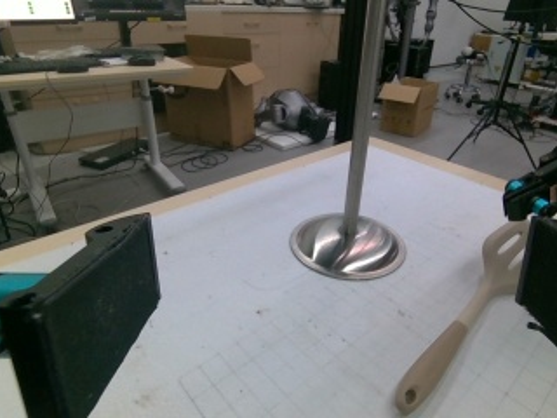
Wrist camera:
Q: At what distance from the camera does the spot at column 216, row 215 appear, in m? Answer in a sentence.
A: The camera depth at the spot at column 216, row 215 is 0.55 m.
Q: Depth reading at the spot at column 103, row 119, in m? Answer in a sentence.
A: The camera depth at the spot at column 103, row 119 is 1.88 m.
Q: Say the depth of the spot at column 89, row 368. Report lengths in m. Answer in a sentence.
A: The distance between the camera and the spot at column 89, row 368 comes out to 0.06 m.
